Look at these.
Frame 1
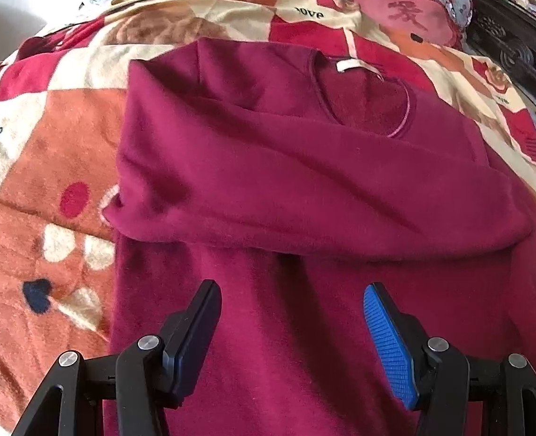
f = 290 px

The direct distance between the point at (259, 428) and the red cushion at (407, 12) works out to 96.3 centimeters.
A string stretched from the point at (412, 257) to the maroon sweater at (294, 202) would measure 9.2 centimeters.
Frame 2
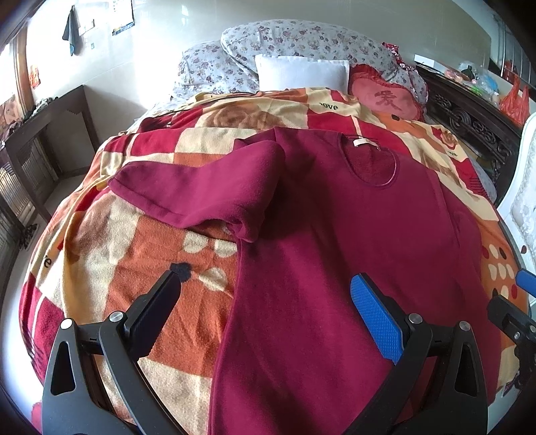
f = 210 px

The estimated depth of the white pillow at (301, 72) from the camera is 65.8 centimeters.
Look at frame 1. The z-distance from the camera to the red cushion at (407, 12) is 61.9 centimeters.
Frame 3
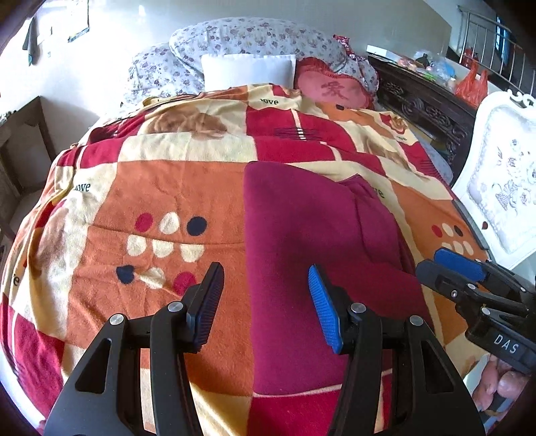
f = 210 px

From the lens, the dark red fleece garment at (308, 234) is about 19.6 centimeters away.
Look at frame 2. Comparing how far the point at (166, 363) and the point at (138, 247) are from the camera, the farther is the point at (138, 247).
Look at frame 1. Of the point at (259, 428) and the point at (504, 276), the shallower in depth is the point at (259, 428).
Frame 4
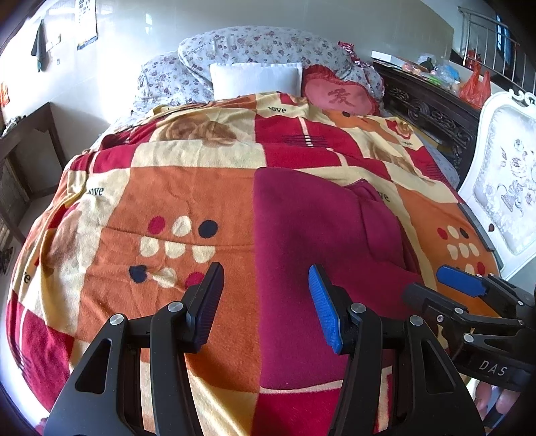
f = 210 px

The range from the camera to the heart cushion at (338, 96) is 78.0 centimeters.
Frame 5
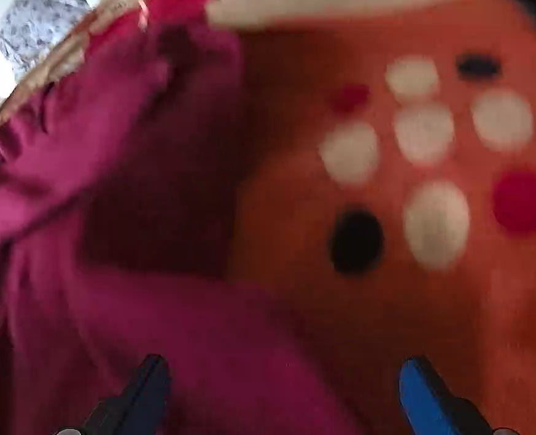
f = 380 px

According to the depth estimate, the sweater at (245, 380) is 14.8 centimeters from the camera.
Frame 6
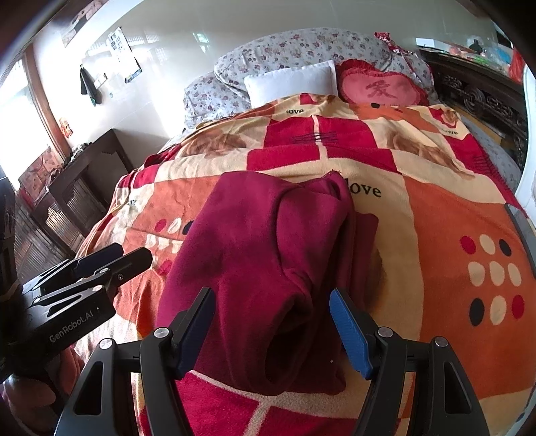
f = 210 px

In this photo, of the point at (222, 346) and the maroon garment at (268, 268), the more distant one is the maroon garment at (268, 268).
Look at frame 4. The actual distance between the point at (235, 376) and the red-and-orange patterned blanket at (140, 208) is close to 27.6 centimeters.
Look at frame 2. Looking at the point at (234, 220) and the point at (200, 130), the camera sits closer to the point at (234, 220).
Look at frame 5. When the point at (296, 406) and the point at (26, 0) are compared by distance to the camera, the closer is the point at (296, 406).
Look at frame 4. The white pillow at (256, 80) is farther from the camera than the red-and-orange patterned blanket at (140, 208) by 41.5 centimeters.
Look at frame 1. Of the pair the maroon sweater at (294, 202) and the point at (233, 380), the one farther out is the maroon sweater at (294, 202).
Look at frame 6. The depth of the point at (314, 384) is 12.6 centimeters.
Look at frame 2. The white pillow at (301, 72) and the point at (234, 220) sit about 77.1 centimeters from each other.
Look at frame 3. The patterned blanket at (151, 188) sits 29.2 centimeters from the camera.
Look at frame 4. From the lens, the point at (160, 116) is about 47.4 centimeters away.
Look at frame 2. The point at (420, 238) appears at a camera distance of 22.7 centimeters.
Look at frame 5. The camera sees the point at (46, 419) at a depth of 18.7 centimeters.
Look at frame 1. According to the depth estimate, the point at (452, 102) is 36.0 centimeters from the camera.
